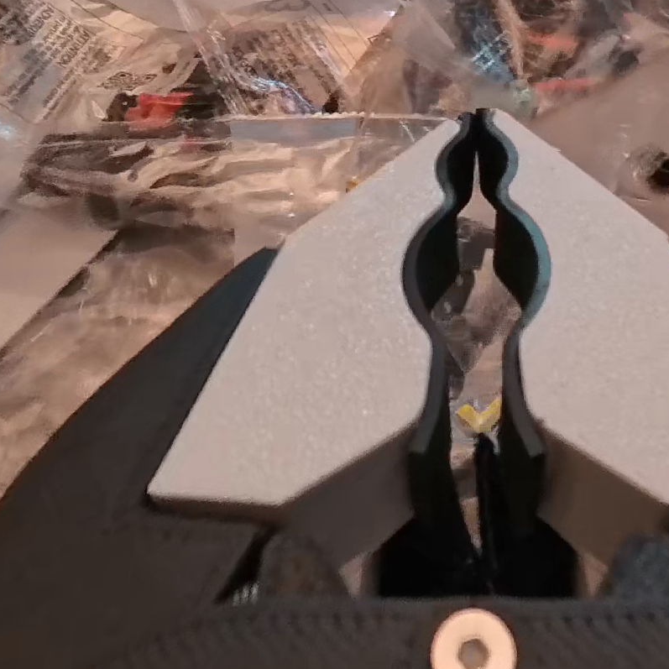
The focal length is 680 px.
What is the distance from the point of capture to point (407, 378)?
0.256 feet

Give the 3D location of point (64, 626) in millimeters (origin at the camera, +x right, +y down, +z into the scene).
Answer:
(-20, 22, 67)

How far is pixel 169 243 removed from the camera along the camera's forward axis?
247 millimetres

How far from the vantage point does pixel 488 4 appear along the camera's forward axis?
254mm

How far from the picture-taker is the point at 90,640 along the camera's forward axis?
6.6cm

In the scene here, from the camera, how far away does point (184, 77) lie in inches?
10.32

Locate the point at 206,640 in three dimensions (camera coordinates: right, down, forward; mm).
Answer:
(-8, 21, 59)

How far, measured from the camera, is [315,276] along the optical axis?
3.65 inches

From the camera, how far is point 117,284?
0.247m

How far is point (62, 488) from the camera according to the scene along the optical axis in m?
0.076

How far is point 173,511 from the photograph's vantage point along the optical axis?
7.3 centimetres
